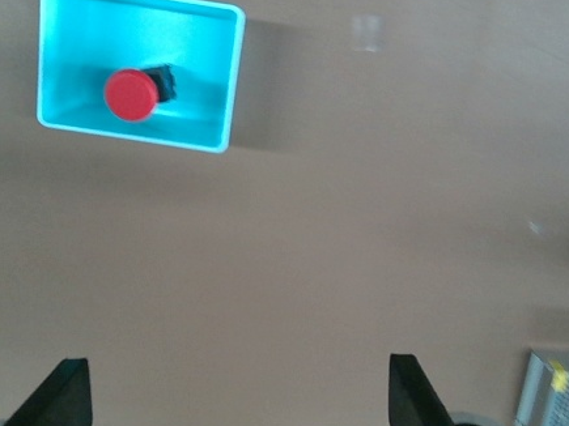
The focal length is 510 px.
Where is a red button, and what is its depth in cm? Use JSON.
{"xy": [130, 89], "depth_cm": 37.4}
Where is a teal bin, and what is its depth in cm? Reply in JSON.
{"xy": [101, 30], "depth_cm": 43.8}
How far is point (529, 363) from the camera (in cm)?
53.1
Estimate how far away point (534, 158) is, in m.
0.469
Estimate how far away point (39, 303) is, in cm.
51.2
